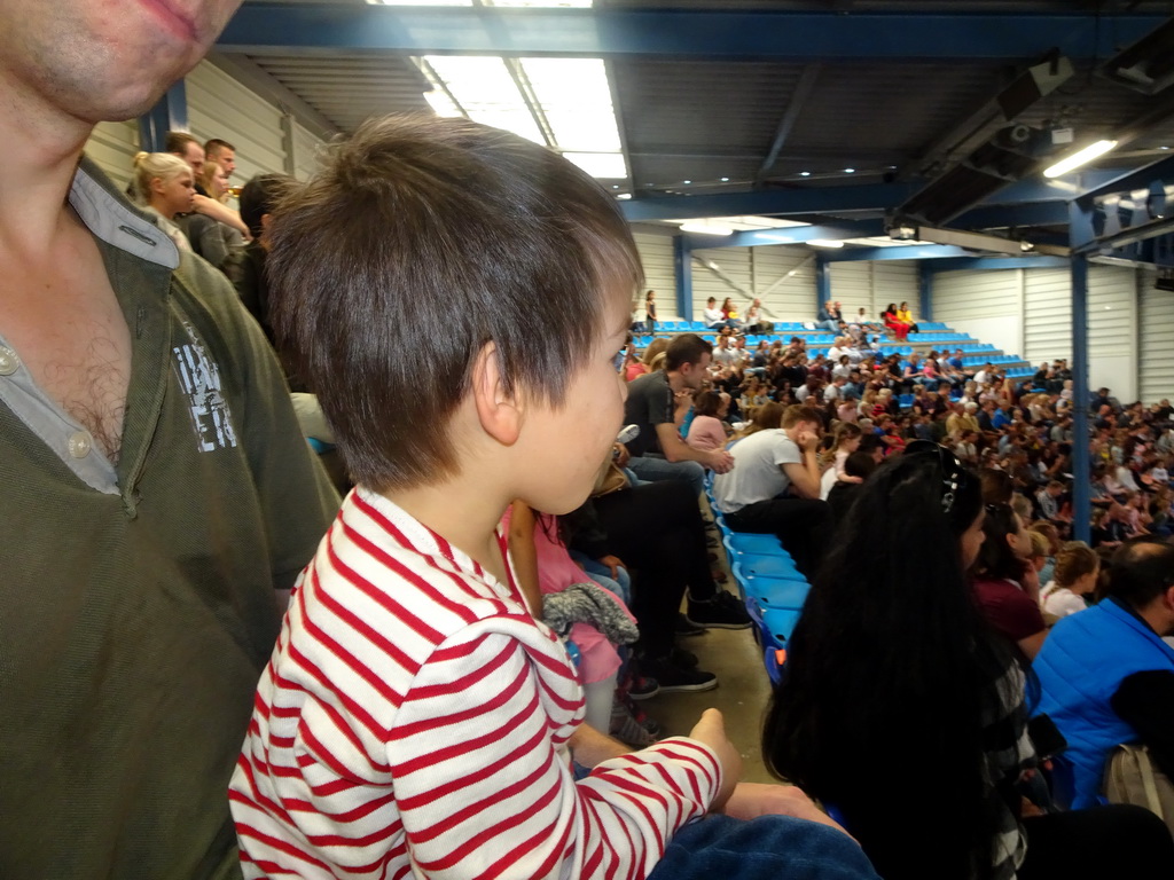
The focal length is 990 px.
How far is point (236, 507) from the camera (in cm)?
153.5
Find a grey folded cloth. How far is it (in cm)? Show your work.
Location: (588, 613)
Opposite edges: (542, 598), (639, 630)
Span in the image = √((639 − 542)² + (630 − 598)²) = 102 px
True span ≈ 25.2 cm
Depth = focal length × true span ÷ span in the image = 990 × 25.2 ÷ 102 = 244.6 cm
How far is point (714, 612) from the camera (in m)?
3.81
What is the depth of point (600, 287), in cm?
148.0
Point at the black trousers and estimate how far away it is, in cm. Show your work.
Location: (657, 552)
Opposite edges: (648, 485), (672, 646)
Span in the image = √((672 − 648)² + (646 − 485)²) = 163 px
True span ≈ 54.5 cm
Depth = focal length × true span ÷ span in the image = 990 × 54.5 ÷ 163 = 331.0 cm
